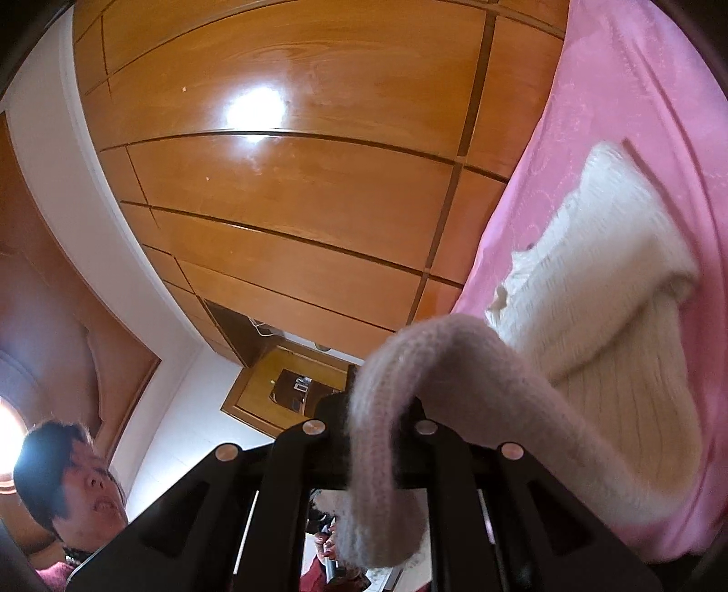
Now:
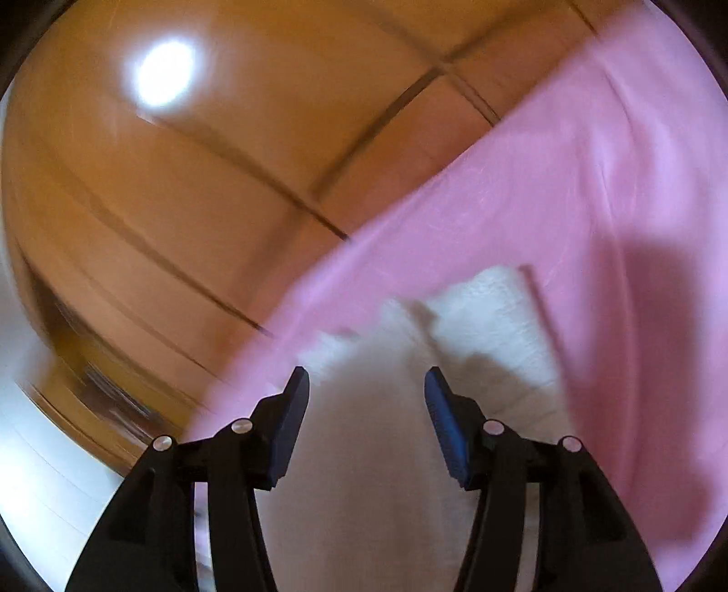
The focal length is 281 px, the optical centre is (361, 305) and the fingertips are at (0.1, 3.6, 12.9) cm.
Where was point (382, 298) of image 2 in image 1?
[546, 208]
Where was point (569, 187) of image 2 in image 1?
[626, 71]
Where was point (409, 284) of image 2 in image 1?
[561, 189]
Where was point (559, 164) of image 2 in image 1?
[613, 55]
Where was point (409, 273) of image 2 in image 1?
[558, 181]
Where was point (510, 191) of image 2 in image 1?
[595, 91]
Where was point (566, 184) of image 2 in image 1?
[623, 70]
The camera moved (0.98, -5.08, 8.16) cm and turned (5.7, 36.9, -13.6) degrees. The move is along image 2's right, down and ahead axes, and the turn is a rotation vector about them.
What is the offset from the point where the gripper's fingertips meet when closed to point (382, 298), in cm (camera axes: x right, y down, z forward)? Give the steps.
Match in image 1: (546, 208)
Lens distortion: too large to triangulate
Estimated depth ≈ 33.5 cm
Right of the camera = (x - centre x) * depth / focal length = (382 - 361) * 33.5 / 281 = 2.5 cm
Down from the camera = (y - centre y) * depth / focal length = (298 - 305) * 33.5 / 281 = -0.8 cm
Offset = (right, down, depth) - fingertips = (2.5, -0.8, 33.5) - (0.1, 3.6, 12.9) = (2.4, -4.4, 20.6) cm
If I closed now, would that point be between the fingertips? no
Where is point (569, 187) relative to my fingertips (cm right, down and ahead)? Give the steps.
Match in image 1: (626, 71)
Lens distortion: too large to triangulate
Estimated depth ≈ 16.2 cm
Right of the camera ≈ 16.5 cm
Down from the camera ≈ -9.3 cm
Offset = (right, down, depth) - fingertips = (16.5, -9.3, 16.2) - (0.1, 3.6, 12.9) = (16.4, -12.9, 3.3) cm
If I closed now, would that point be between the fingertips? no
